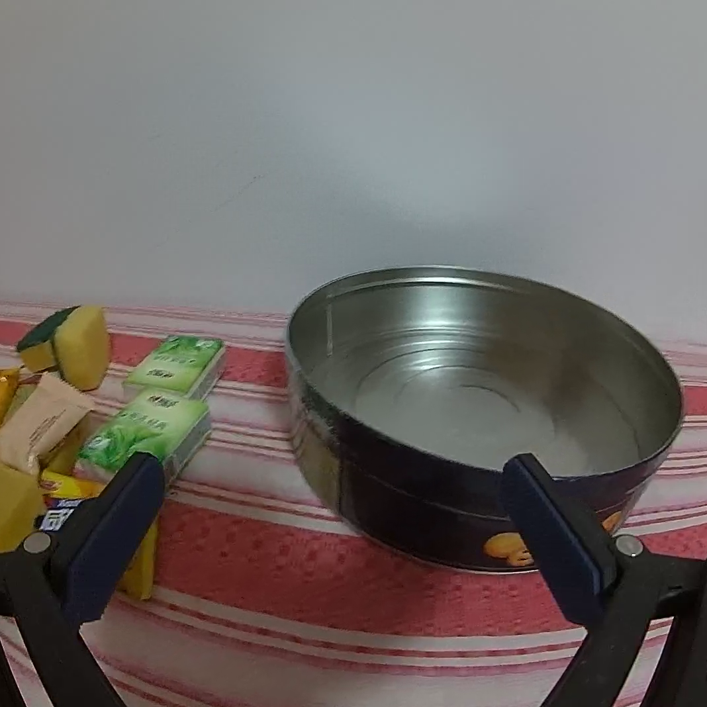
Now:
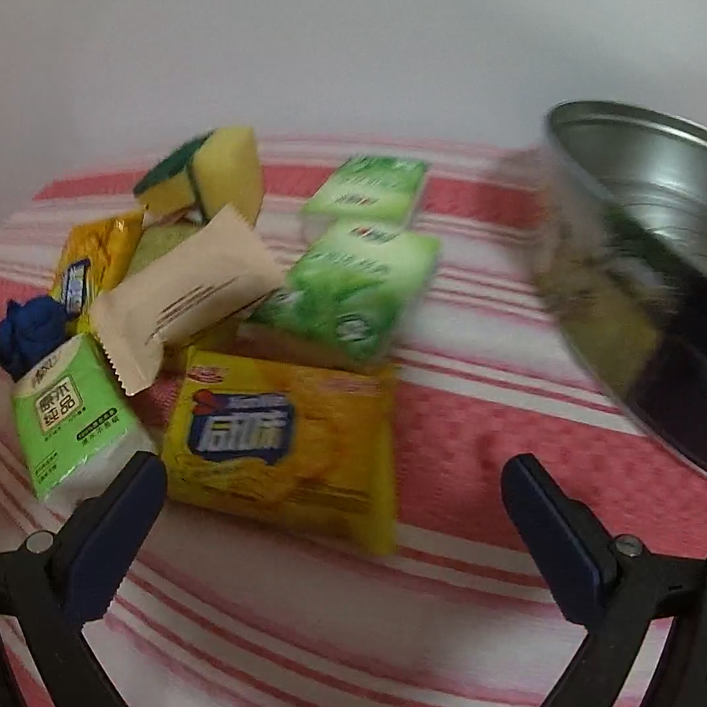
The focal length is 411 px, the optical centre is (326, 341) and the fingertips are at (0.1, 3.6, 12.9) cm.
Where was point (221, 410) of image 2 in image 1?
[54, 507]
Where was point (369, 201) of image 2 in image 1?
[167, 375]
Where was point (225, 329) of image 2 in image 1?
[64, 459]
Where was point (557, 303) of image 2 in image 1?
[297, 445]
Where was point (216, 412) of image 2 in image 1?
[51, 508]
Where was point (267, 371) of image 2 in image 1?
[82, 485]
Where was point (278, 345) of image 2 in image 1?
[95, 472]
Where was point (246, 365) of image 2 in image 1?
[71, 481]
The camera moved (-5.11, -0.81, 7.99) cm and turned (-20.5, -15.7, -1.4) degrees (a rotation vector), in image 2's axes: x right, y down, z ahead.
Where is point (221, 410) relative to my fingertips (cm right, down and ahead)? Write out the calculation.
Same point in image 1: (54, 507)
Lens distortion: too large to triangulate
Depth ≈ 13.8 cm
Right of the camera ≈ -3.7 cm
Down from the camera ≈ 2.4 cm
From the fingertips = (right, down, depth) - fingertips = (-3.7, 2.4, 13.8) - (0.1, 3.6, 12.9) = (-3.8, -1.2, 0.9) cm
Between the fingers? maybe
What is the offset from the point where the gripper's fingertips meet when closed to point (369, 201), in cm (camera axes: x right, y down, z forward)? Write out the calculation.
Same point in image 1: (167, 375)
Lens distortion: too large to triangulate
Depth ≈ 19.7 cm
Right of the camera ≈ 2.1 cm
Down from the camera ≈ -7.0 cm
From the fingertips = (right, down, depth) - fingertips = (2.1, -7.0, 19.7) - (0.1, 3.6, 12.9) = (2.0, -10.6, 6.8) cm
Between the fingers? no
